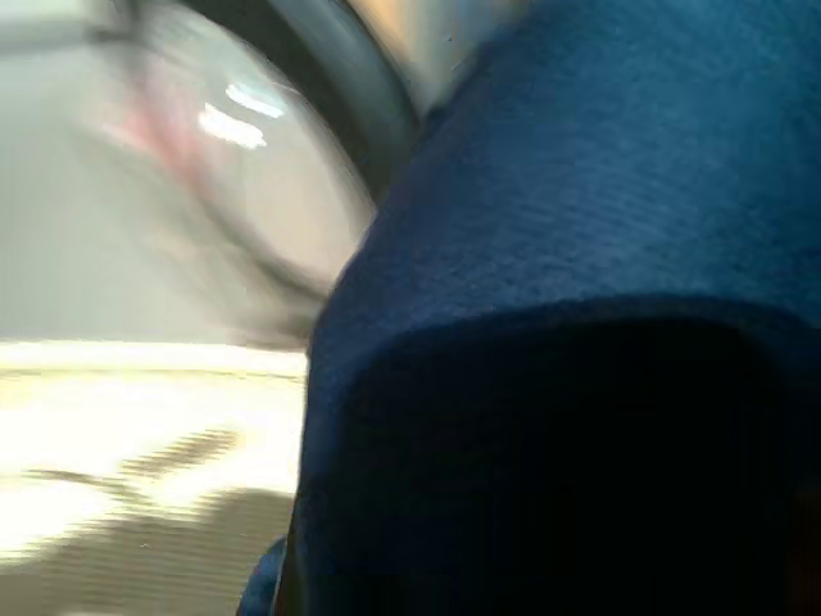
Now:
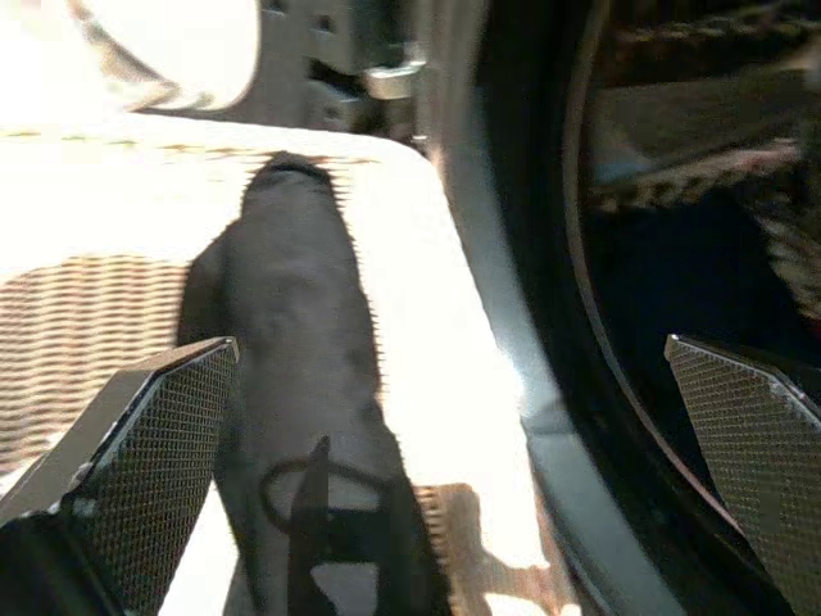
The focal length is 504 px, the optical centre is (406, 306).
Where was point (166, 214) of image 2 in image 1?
[295, 415]
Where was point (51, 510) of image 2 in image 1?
out of view
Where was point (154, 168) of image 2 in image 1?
[292, 386]
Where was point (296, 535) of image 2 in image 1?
out of view
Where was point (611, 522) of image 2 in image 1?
out of view
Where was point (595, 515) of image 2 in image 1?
out of view
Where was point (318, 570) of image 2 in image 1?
out of view
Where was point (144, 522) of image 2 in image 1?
on the gripper
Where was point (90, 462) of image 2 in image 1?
on the gripper
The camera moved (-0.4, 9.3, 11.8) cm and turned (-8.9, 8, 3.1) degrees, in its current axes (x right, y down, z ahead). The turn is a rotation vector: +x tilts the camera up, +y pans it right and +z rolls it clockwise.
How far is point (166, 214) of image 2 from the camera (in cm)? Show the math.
In image 1: (295, 415)
Lens distortion: small
Corrected for the turn = (295, 415) rotated by (8.9, -8, -3.1) degrees = (226, 346)
Disparity in y = 346 - 214 = 132 px
Pixels from centre = 346 - 306 = 40 px
Depth = (focal length * move down - pixels from centre * move ahead) / disparity = (504 * 9.3 - 40 * 11.8) / 132 = (4687.2 - 472) / 132 = 4215.2 / 132 = 31.9 cm
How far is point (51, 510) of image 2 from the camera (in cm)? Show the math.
In image 1: out of view, so can't triangulate
Depth ~ 5.5 cm
